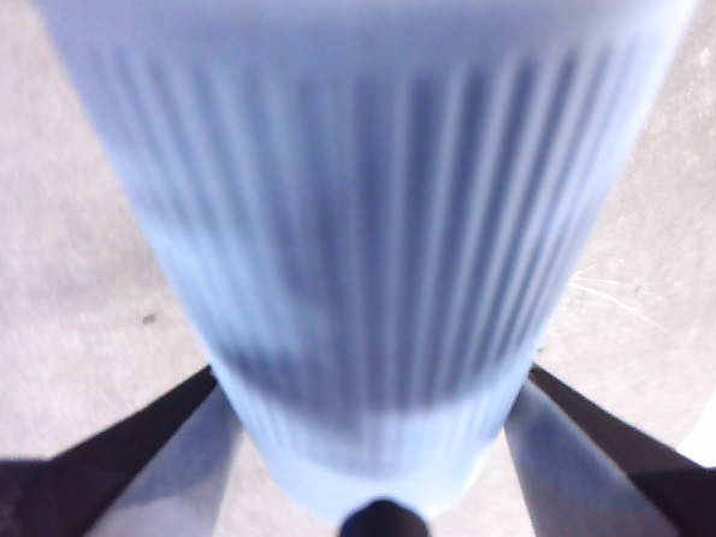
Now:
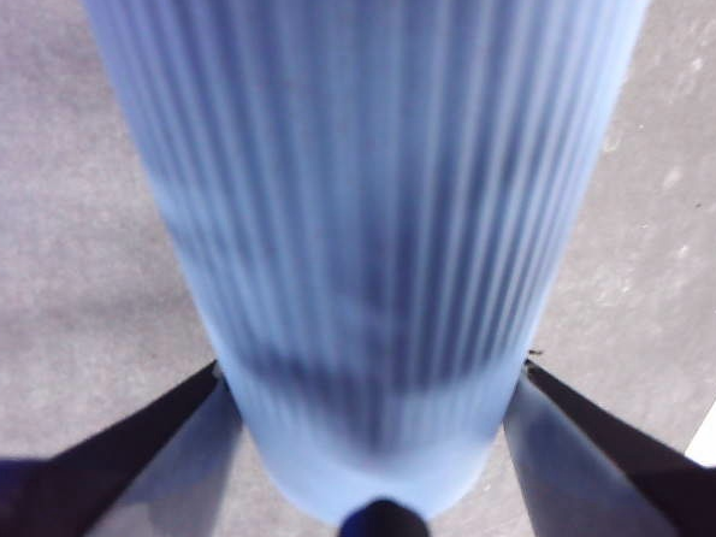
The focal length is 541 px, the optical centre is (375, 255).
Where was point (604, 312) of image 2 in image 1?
[629, 149]
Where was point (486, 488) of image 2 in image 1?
hidden
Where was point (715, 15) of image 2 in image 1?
out of view
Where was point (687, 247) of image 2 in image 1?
out of view
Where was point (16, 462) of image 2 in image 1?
on the gripper
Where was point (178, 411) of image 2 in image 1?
on the gripper
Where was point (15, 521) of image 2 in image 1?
on the gripper
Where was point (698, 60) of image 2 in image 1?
out of view
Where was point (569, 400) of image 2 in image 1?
on the gripper
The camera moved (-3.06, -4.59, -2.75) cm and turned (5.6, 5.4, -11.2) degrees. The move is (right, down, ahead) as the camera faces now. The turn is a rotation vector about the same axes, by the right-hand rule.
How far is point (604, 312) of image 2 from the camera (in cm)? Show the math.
Same point in image 1: (629, 149)
Lens distortion: small
Without the rotation = (629, 149) rotated by (-5.6, -5.4, 11.2) degrees = (577, 250)
Parallax in y = 250 - 312 = -62 px
Pixels from centre = 250 - 255 = -5 px
Depth = (focal length × move down - pixels from centre × move ahead) / parallax = (541 × (-4.59) - (-5) × (-2.75)) / (-62) = (-2483.19 - 13.75) / (-62) = -2496.94 / (-62) = 40.3 cm
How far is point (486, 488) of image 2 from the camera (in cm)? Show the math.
Same point in image 1: hidden, so can't triangulate
Estimated depth ≈ 45.6 cm
